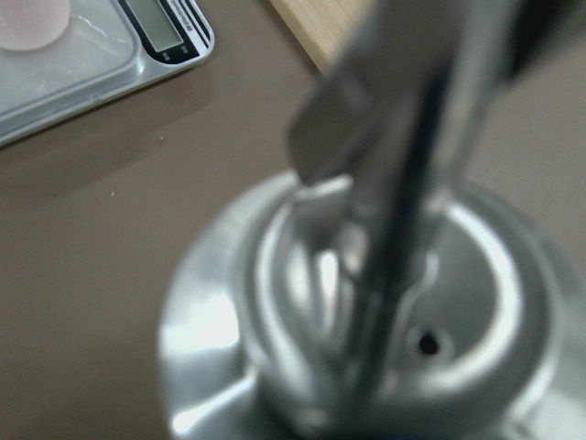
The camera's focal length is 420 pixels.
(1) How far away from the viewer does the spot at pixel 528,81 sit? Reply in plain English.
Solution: The distance between the lens and the spot at pixel 528,81 is 15.6 inches.
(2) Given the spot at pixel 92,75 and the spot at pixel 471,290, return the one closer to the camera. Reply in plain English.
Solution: Of the spot at pixel 92,75 and the spot at pixel 471,290, the shallower in depth is the spot at pixel 471,290.
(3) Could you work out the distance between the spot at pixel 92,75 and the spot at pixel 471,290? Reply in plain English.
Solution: The spot at pixel 471,290 lies at a distance from the spot at pixel 92,75 of about 9.9 inches.
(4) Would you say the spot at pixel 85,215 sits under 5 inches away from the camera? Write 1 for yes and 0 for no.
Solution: 0
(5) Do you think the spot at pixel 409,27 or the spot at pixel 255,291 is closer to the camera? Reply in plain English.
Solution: Of the spot at pixel 409,27 and the spot at pixel 255,291, the lower depth value goes to the spot at pixel 409,27.
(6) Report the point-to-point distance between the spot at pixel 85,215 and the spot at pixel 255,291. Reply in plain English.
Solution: The spot at pixel 255,291 lies at a distance from the spot at pixel 85,215 of about 6.1 inches.
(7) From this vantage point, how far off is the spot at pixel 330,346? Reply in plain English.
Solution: In this image, the depth of the spot at pixel 330,346 is roughly 6.0 inches.
